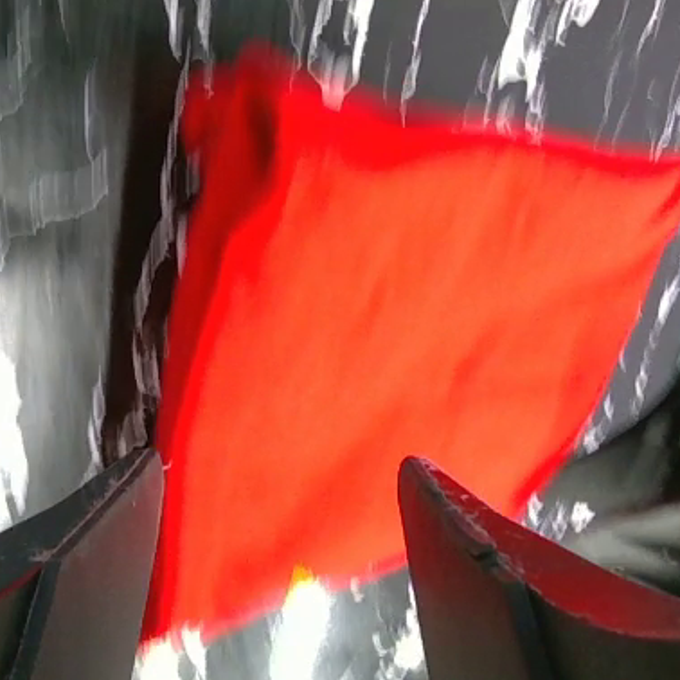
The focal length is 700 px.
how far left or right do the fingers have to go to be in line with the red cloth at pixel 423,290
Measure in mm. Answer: Right 50 millimeters
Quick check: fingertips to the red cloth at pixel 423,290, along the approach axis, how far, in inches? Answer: ~4.3 inches
